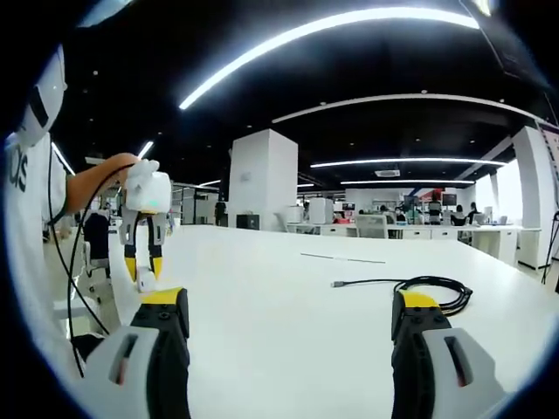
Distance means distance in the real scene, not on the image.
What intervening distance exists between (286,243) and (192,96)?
249.9 centimetres

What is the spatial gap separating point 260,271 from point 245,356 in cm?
29.9

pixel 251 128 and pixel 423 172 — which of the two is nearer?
pixel 251 128

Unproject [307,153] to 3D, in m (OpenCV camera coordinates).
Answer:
(0.455, -1.613, 4.736)

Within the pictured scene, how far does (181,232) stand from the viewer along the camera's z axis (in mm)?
1105

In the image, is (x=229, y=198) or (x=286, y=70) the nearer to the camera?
(x=286, y=70)

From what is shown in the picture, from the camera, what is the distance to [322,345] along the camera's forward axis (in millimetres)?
159

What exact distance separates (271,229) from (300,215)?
2.225 ft

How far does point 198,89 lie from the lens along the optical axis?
6.033 ft

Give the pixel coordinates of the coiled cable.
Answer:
(430, 288)

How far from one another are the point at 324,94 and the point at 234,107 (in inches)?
61.15

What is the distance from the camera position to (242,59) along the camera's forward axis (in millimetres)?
1448

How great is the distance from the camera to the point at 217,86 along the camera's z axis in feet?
7.096

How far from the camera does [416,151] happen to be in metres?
3.766

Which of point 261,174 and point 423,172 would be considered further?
point 423,172

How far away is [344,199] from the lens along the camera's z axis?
5278 mm

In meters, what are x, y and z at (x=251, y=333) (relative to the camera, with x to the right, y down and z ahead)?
(-0.045, 0.140, 0.178)

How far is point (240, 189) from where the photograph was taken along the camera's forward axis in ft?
12.025
